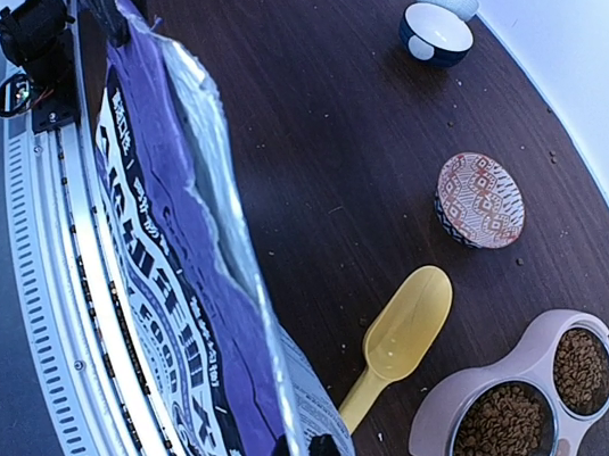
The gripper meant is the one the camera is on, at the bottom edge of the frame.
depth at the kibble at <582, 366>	35.9 centimeters
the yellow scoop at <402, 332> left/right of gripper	right
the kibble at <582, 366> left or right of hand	right
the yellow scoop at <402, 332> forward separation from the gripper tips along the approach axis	22.7 centimeters
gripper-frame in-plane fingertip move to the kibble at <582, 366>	right by 33.2 centimeters, then down by 19.0 centimeters
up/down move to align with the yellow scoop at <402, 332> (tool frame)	down by 13.1 centimeters
